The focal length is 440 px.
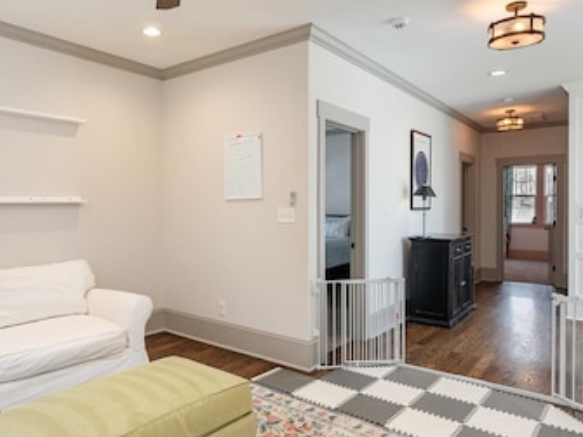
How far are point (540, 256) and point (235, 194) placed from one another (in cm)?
932

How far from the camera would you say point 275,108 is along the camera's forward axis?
141 inches

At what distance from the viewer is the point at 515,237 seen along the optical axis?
11.2m

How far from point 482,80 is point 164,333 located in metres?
4.35

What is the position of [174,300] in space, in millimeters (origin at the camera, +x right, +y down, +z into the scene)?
(-1199, 813, 4324)

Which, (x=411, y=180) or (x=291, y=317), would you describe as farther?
(x=411, y=180)

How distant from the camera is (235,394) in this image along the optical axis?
2039mm

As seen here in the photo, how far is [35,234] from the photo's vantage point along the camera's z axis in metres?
3.31

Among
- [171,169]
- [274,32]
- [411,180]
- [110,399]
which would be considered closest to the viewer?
[110,399]

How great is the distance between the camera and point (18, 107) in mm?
3165

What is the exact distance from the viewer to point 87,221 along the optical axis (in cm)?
368

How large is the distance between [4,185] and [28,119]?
56cm

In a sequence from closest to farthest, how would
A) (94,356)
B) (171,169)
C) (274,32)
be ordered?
1. (94,356)
2. (274,32)
3. (171,169)

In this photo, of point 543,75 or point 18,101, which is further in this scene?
point 543,75

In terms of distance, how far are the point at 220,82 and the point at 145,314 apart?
83.6 inches

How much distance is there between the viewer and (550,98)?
5933 mm

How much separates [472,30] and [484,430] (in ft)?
9.36

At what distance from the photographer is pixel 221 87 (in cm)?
389

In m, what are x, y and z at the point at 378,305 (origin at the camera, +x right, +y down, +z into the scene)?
(0.76, 0.80, 4.23)

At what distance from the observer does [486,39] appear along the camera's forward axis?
150 inches

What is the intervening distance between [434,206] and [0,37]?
5.15m

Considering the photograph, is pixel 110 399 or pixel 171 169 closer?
pixel 110 399

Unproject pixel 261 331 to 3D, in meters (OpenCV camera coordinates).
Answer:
(-0.28, 0.94, 3.72)
